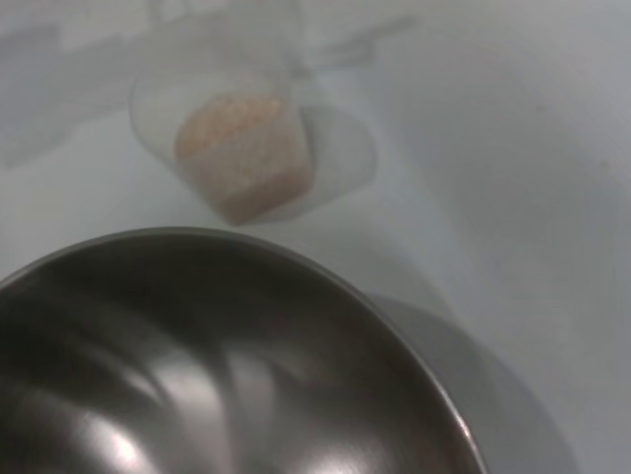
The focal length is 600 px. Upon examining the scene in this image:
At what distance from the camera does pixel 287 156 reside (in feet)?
0.91

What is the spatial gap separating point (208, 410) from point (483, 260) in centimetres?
14.0

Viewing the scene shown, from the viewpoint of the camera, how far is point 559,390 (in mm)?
253

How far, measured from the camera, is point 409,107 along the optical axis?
31.9 cm

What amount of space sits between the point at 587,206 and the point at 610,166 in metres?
0.02

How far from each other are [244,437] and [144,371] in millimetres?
49

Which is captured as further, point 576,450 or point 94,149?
point 94,149

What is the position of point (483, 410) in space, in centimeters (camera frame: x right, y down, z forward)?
(6.8, 7.3, 25.5)

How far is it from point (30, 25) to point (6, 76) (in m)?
0.04

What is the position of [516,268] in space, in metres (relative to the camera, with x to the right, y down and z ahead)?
(0.089, 0.014, 0.276)

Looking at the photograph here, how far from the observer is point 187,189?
322mm

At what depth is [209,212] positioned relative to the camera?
0.32 m

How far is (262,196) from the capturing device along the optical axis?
29.3cm

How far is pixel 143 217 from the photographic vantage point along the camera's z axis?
0.32 metres

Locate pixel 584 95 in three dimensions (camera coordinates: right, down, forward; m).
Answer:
(0.132, -0.072, 0.304)

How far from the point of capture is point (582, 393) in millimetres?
251

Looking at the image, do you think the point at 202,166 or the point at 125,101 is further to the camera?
the point at 125,101

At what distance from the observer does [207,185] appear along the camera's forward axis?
26.9 centimetres

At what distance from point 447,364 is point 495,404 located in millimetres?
25

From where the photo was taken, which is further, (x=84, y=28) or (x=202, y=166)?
(x=84, y=28)

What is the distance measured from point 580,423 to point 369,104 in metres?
0.18
